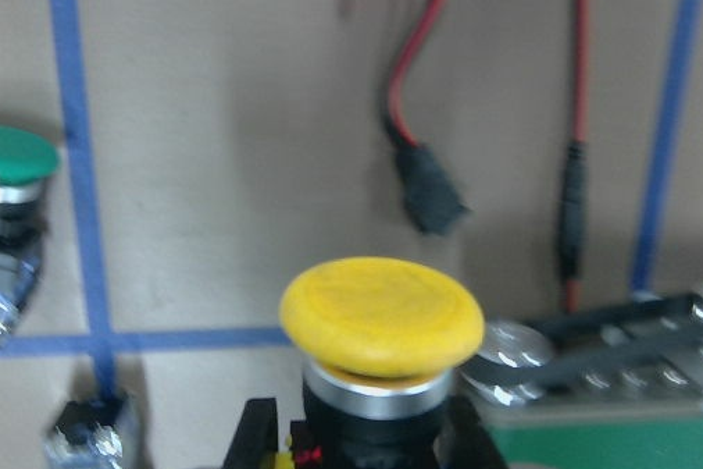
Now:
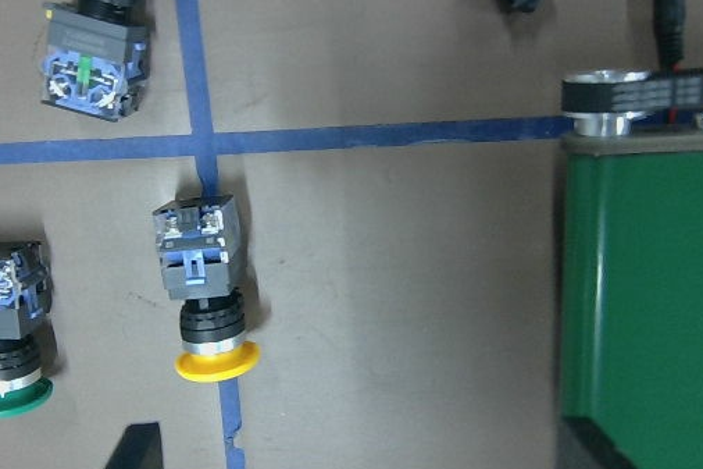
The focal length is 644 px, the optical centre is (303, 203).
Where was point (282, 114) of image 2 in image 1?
[186, 317]
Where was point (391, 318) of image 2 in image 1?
out of view
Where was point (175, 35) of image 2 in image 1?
[71, 237]
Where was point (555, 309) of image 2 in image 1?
out of view
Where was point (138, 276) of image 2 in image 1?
[28, 468]
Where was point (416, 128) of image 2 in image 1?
hidden
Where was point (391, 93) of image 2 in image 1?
hidden
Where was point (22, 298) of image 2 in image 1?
out of view
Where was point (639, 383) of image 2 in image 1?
out of view
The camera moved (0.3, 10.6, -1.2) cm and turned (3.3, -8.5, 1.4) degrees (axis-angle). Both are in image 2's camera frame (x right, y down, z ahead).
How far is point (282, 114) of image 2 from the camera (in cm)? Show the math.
Same point in image 1: (186, 317)
Lens distortion: small
With the camera's turn undone = (186, 317) rotated by (-3.3, 8.5, -1.4) degrees = (285, 355)
Disparity in y = 355 - 114 = 241 px
Pixels from centre = 355 - 203 = 152 px
Depth = (focal length × move down - pixels from centre × move ahead) / disparity = (644 × 10.6 - 152 × (-1.2)) / 241 = (6826.4 - (-182.4)) / 241 = 7008.8 / 241 = 29.1 cm
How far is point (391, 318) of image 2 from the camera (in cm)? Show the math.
Same point in image 1: out of view, so can't triangulate
Estimated depth ≈ 31.2 cm
